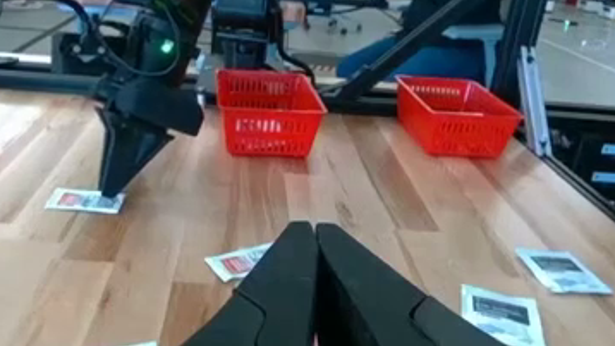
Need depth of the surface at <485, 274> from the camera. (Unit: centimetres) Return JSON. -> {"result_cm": 44.4}
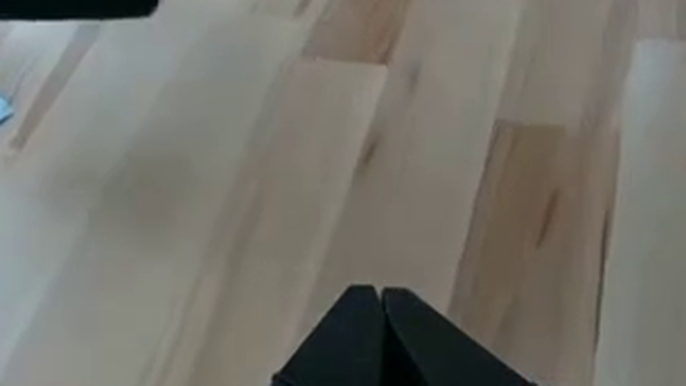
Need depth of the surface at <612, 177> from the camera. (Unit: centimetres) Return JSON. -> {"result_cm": 24.6}
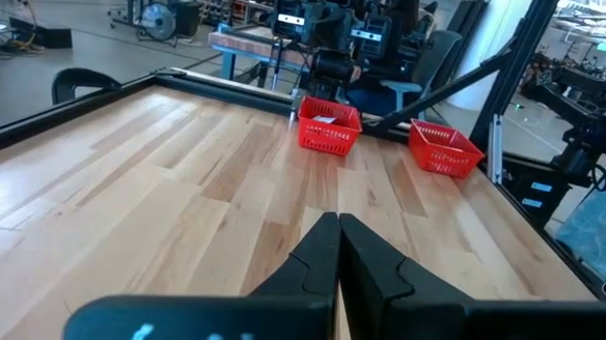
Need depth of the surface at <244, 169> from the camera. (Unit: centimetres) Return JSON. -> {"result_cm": 48.6}
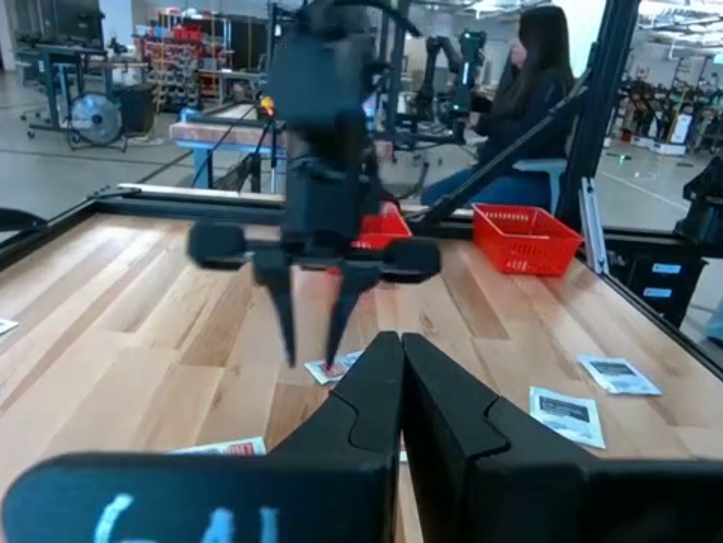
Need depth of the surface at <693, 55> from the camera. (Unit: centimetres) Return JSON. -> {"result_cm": 332.3}
